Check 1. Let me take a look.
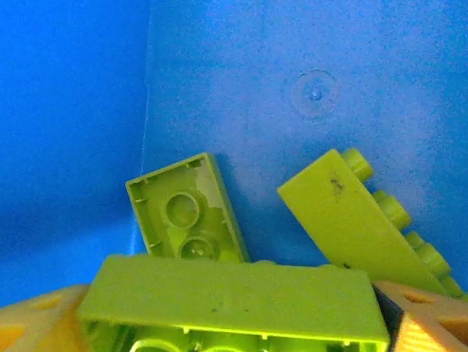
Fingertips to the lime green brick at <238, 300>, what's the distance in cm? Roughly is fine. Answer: 2 centimetres
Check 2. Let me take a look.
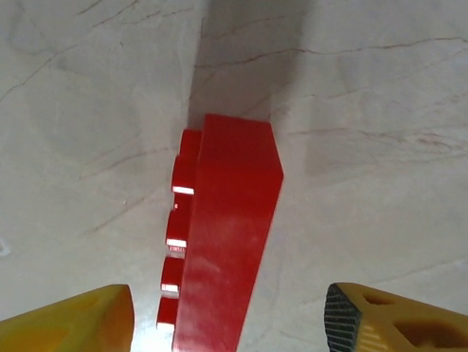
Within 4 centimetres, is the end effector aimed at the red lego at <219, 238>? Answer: yes
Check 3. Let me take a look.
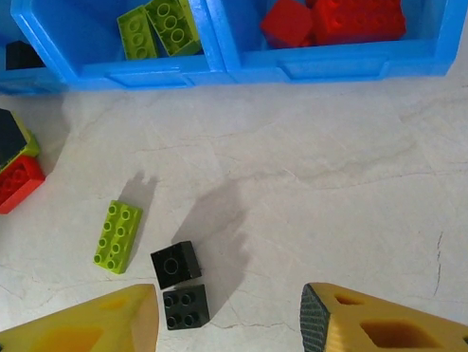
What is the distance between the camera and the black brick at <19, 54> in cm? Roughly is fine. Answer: 39 centimetres
